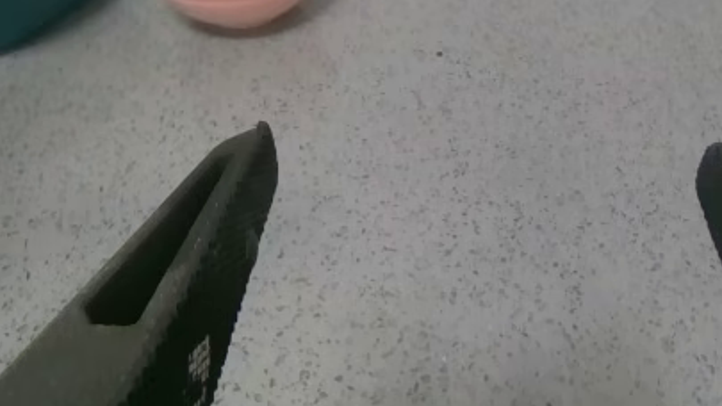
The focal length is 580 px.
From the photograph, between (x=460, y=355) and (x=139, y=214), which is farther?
(x=139, y=214)

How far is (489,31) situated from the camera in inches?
18.50

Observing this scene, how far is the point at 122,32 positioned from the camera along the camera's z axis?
1.634ft

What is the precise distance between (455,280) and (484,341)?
0.04 meters

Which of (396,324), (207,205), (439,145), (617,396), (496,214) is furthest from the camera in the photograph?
(439,145)

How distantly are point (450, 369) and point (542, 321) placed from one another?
0.178 feet

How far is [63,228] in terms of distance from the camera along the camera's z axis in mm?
352

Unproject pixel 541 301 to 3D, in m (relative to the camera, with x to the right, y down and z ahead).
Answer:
(0.094, 0.051, 0.292)

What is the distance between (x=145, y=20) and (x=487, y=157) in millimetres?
324

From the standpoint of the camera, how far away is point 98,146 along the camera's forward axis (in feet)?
1.31

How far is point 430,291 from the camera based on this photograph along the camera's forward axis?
0.991ft

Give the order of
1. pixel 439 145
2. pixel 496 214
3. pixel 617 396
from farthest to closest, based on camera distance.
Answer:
pixel 439 145 > pixel 496 214 > pixel 617 396

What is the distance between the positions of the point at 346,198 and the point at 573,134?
16.0cm

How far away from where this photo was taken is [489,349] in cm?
27.7

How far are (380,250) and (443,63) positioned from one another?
0.19 metres

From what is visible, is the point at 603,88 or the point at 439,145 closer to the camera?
the point at 439,145

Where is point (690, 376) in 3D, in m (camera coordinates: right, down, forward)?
(0.156, 0.083, 0.257)

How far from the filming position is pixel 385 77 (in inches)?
17.02

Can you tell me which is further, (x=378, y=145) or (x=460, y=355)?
(x=378, y=145)

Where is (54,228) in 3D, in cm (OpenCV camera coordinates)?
(-17.1, 1.4, 35.2)

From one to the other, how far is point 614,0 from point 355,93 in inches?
10.47

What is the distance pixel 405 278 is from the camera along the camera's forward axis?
1.013 feet

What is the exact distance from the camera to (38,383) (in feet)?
0.24
